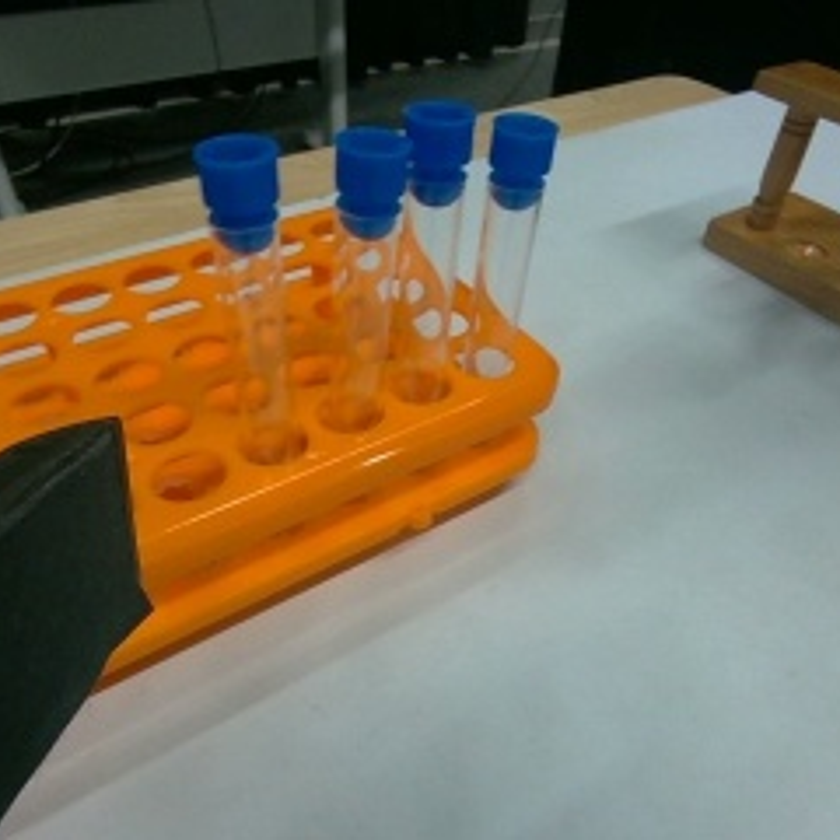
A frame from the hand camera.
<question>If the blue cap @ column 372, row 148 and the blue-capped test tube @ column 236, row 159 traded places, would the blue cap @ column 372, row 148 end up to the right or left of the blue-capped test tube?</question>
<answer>left</answer>
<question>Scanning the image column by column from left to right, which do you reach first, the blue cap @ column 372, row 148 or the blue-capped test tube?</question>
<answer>the blue-capped test tube</answer>
